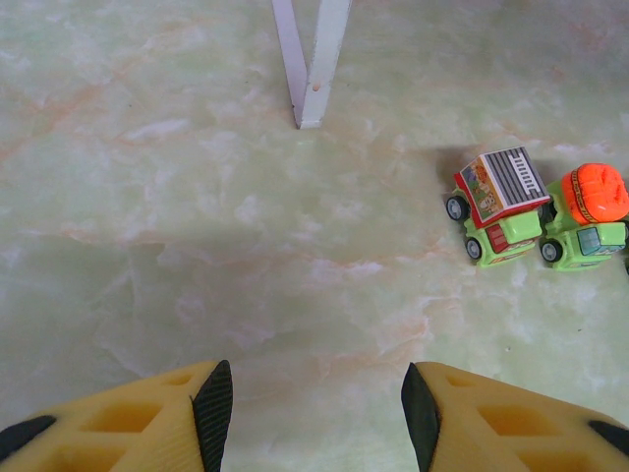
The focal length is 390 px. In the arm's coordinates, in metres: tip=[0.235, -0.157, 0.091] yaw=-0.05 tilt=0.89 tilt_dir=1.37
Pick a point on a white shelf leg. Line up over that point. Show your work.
White shelf leg: pixel (309, 84)
Where the gripper would land: (285, 368)
Offset right in the image ≈ 0.001 m
Offset up in the image ≈ 0.117 m
Image right, in the arm's axes = (cos(yaw), sin(yaw)) = (cos(-0.05), sin(-0.05)) = (0.999, -0.050)
Image up, in the arm's axes = (-sin(yaw), cos(yaw)) = (0.050, 0.999)
Move = offset right × image right + offset up × image up = 0.001 × (0.999, -0.050) + 0.117 × (0.050, 0.999) = (0.007, 0.117) m
Target = tip + move = (0.235, -0.157) + (0.007, 0.117) = (0.242, -0.040) m
Length of the move = √(0.007² + 0.117²) = 0.117 m
Lined up before moving (within 0.02 m)? 0.117 ≥ 0.02, so no
